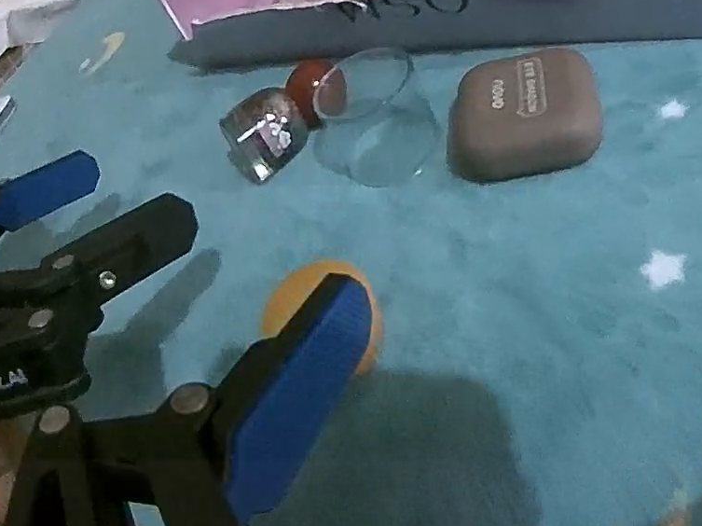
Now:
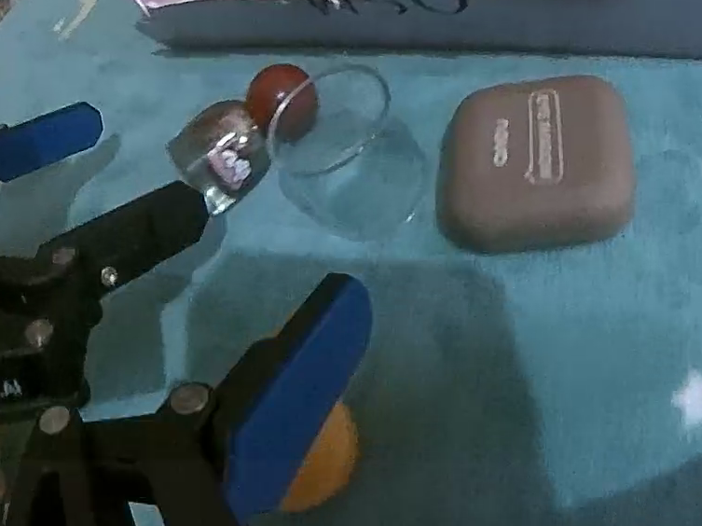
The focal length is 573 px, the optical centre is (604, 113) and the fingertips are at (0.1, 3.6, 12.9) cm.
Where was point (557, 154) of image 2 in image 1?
[540, 96]
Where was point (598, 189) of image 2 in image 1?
[574, 116]
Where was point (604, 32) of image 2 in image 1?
[574, 23]
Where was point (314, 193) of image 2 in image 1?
[344, 156]
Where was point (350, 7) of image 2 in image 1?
[373, 13]
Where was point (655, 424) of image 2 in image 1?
[627, 291]
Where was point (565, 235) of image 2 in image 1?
[548, 158]
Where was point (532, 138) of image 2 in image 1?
[522, 88]
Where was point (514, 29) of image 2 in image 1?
[503, 26]
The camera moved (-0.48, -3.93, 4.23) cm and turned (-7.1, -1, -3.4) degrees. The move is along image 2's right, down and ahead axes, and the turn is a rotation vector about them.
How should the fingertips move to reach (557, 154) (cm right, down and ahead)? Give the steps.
Same point in image 1: (540, 96)
Lens distortion: small
Corrected for the turn = (540, 96) rotated by (7.1, 1, 3.4) degrees = (553, 21)
Parallax in y = 21 - 154 = -133 px
Pixels from centre = 21 - 113 = -92 px
Depth = (focal length · move down - pixels from centre · move ahead) / parallax = (573 · (-3.93) - (-92) · 4.23) / (-133) = (-2251.89 - (-389.16)) / (-133) = -1862.73 / (-133) = 14.0 cm
Right of the camera = (x - centre x) · depth / focal length = (557 - 604) · 14.0 / 573 = -1.1 cm
Down from the camera = (y - centre y) · depth / focal length = (154 - 113) · 14.0 / 573 = 1.0 cm
Offset = (right, down, depth) - fingertips = (-1.1, 1.0, 14.0) - (0.1, 3.6, 12.9) = (-1.2, -2.6, 1.1) cm
Is that point where the fingertips would close? no
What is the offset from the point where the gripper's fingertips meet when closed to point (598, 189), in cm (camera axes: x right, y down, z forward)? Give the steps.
Same point in image 1: (574, 116)
Lens distortion: small
Corrected for the turn = (574, 116) rotated by (7.1, 1, 3.4) degrees = (586, 43)
Parallax in y = 43 - 189 = -146 px
Pixels from centre = 43 - 113 = -70 px
Depth = (focal length · move down - pixels from centre · move ahead) / parallax = (573 · (-3.93) - (-70) · 4.23) / (-146) = (-2251.89 - (-296.1)) / (-146) = -1955.79 / (-146) = 13.4 cm
Right of the camera = (x - centre x) · depth / focal length = (598 - 604) · 13.4 / 573 = -0.1 cm
Down from the camera = (y - centre y) · depth / focal length = (189 - 113) · 13.4 / 573 = 1.8 cm
Offset = (right, down, depth) - fingertips = (-0.1, 1.8, 13.4) - (0.1, 3.6, 12.9) = (-0.2, -1.8, 0.5) cm
Is that point where the fingertips would close? maybe
